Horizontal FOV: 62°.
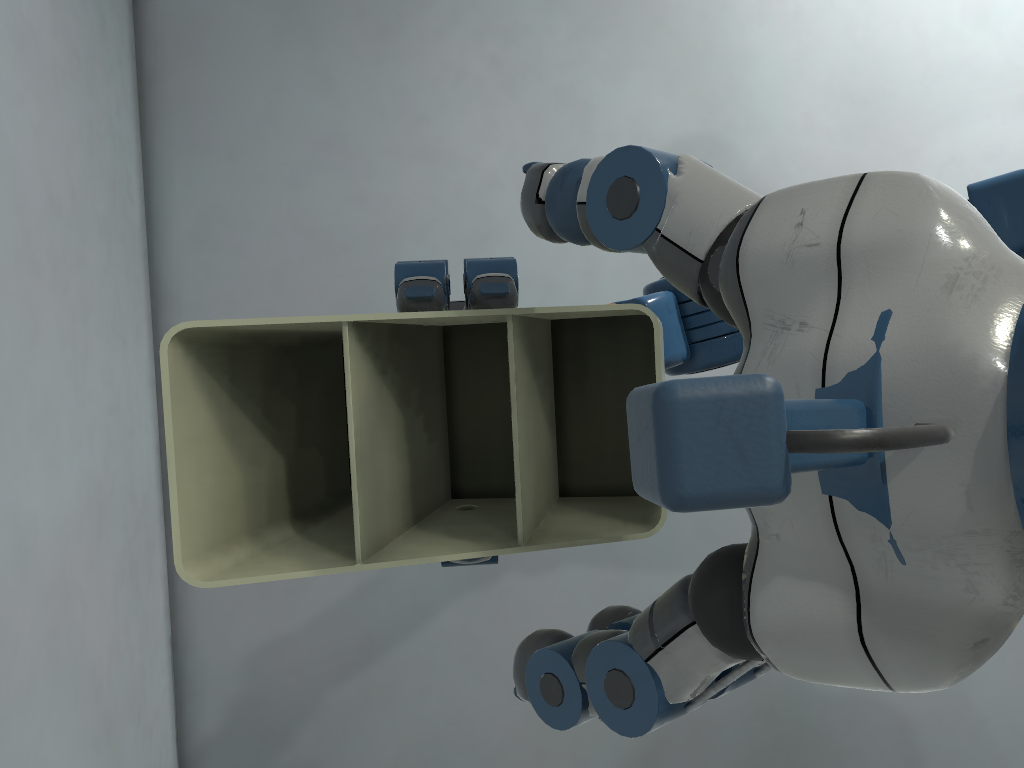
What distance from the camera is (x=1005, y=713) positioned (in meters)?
1.300

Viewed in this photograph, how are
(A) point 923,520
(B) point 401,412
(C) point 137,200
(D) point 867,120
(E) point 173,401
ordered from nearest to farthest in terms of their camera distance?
1. (A) point 923,520
2. (E) point 173,401
3. (B) point 401,412
4. (C) point 137,200
5. (D) point 867,120

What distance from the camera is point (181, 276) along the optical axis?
3.704 feet

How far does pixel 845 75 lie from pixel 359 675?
1.127 m

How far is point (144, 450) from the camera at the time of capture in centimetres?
105.0

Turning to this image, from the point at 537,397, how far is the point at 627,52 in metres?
1.032

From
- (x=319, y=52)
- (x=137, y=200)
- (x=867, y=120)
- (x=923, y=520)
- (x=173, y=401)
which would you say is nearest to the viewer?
(x=923, y=520)

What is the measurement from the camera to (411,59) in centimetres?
117.9

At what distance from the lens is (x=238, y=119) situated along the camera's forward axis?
114.3cm

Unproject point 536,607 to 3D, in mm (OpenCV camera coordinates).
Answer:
(35, 316, 1194)

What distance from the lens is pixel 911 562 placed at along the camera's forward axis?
15.4cm

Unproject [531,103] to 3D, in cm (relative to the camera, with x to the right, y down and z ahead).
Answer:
(2.8, -40.0, 120.4)

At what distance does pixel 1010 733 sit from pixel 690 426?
1.501 metres

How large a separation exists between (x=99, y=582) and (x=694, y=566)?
2.562 ft

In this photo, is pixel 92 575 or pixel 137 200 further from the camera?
pixel 137 200

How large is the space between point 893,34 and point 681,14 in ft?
1.108

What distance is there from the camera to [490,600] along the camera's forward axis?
1184 mm

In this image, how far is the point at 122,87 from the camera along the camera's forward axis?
105.4 centimetres

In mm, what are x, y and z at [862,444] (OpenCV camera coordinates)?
(45, 8, 109)

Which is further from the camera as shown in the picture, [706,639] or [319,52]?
[319,52]

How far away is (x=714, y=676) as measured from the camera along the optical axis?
197 millimetres

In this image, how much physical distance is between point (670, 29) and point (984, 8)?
1.682 feet

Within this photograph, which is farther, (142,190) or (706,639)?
(142,190)
